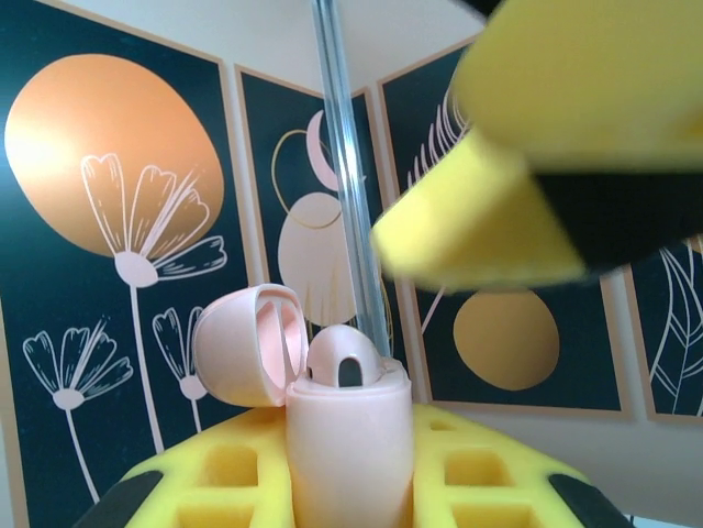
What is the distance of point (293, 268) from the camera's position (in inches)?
29.45

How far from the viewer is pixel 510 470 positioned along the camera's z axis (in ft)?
0.211

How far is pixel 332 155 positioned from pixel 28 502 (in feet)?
2.287

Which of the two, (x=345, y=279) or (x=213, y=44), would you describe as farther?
(x=345, y=279)

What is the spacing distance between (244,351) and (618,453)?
2.437 feet

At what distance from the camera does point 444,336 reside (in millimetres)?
795

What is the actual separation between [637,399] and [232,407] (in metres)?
0.577

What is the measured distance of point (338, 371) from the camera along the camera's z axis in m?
0.066

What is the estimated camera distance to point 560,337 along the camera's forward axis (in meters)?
0.673

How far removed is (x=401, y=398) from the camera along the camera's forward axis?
64 mm

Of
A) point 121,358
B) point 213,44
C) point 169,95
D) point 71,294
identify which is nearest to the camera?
point 71,294

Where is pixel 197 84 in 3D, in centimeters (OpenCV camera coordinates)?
(-22.6, -27.1, 64.2)

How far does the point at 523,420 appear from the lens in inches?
28.09

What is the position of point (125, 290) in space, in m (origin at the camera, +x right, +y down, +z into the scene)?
(-0.270, 0.030, 0.523)

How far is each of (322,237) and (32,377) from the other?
0.495 metres

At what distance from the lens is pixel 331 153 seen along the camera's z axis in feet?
2.856

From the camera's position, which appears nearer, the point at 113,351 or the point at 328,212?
the point at 113,351
